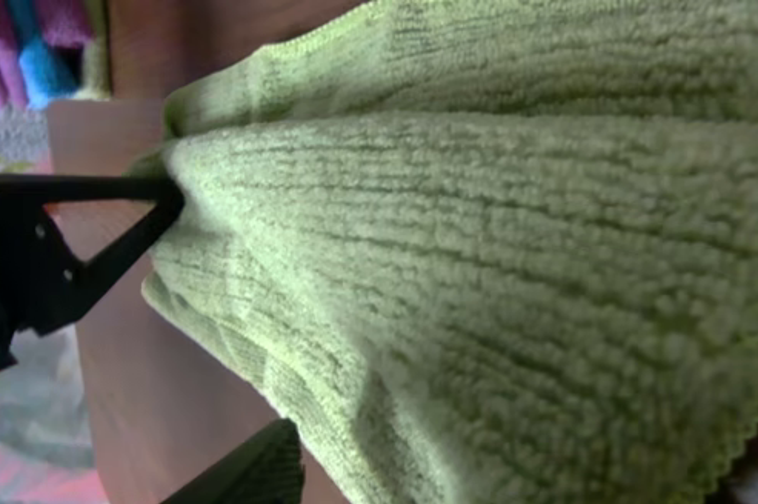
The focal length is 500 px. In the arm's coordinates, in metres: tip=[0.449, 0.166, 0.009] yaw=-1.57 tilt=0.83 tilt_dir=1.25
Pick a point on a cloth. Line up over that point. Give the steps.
Cloth: pixel (505, 248)
Spot straight below the gripper: (512, 417)
Offset right in the picture ≈ 0.020 m
Offset up in the picture ≈ 0.043 m
Picture right, in the arm's axes = (cos(yaw), sin(yaw)) = (cos(-1.57), sin(-1.57)) = (0.001, -1.000)
Picture up, in the arm's axes = (-sin(yaw), cos(yaw)) = (1.000, 0.001)
Move = offset right · picture right + offset up · picture up = 0.020 · (0.001, -1.000) + 0.043 · (1.000, 0.001) = (0.043, -0.020) m
New position = tip + move = (0.449, 0.166) + (0.043, -0.020) = (0.492, 0.146) m
Length of the move = √(0.043² + (-0.020)²) = 0.047 m
Lined up already (within 0.02 m)? 0.047 ≥ 0.02, so no
